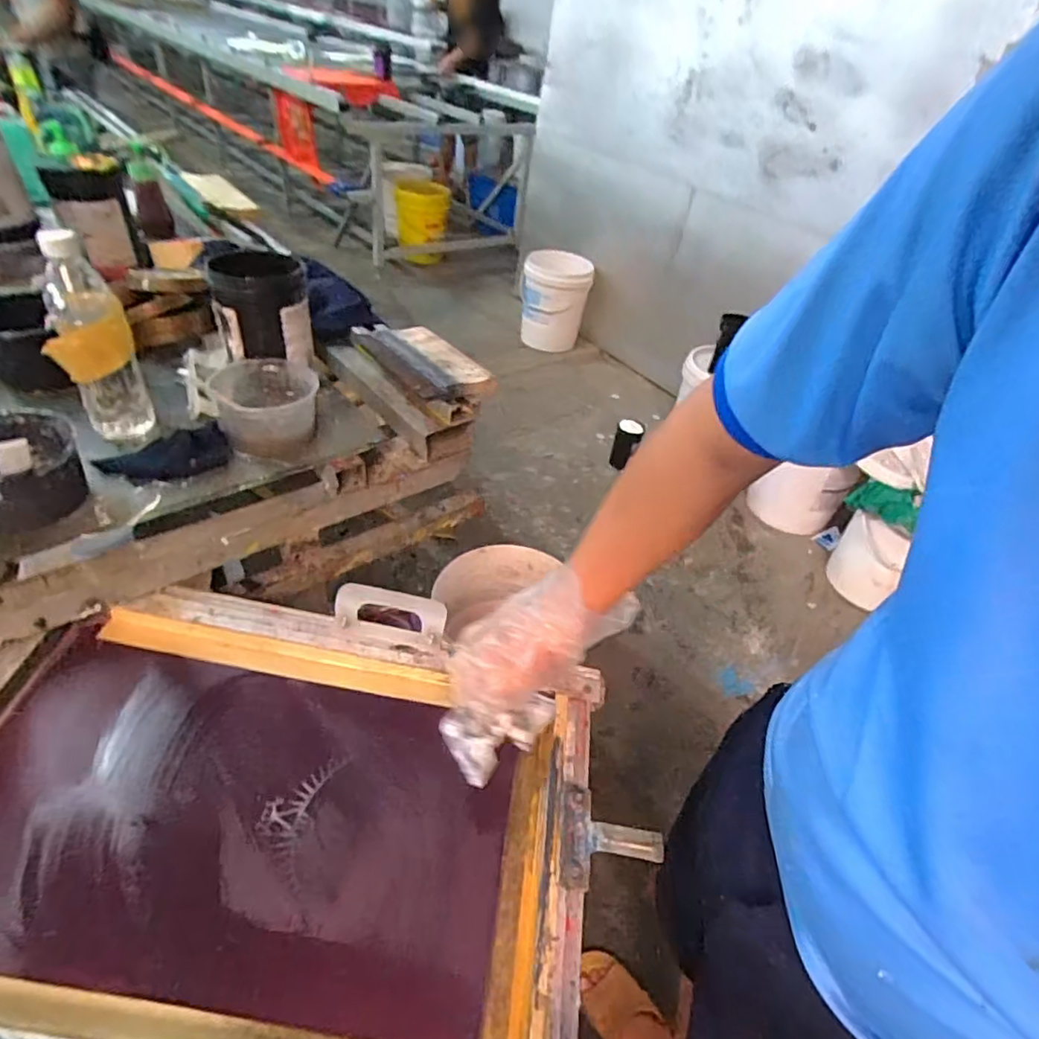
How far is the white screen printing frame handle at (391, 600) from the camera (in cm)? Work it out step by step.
Edge pixels: (335, 601), (446, 623)
Actual size ≈ 12.1 cm
Apparent size = √((446 - 335)² + (623 - 601)²) = 113 px
Focal length ≈ 600 px
Distance from the camera = focal length × actual size / apparent size = 600 × 12.1 / 113 = 64.2 cm
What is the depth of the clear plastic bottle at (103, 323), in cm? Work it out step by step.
Edge pixels: (55, 228), (117, 443)
Actual size ≈ 23.2 cm
Apparent size = √((117 - 55)² + (443 - 228)²) = 224 px
Distance from the camera = focal length × actual size / apparent size = 600 × 23.2 / 224 = 62.1 cm
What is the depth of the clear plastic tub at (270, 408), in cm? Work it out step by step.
Edge pixels: (207, 392), (318, 392)
Actual size ≈ 12.7 cm
Apparent size = 318 - 207 = 111 px
Distance from the camera = focal length × actual size / apparent size = 600 × 12.7 / 111 = 68.6 cm
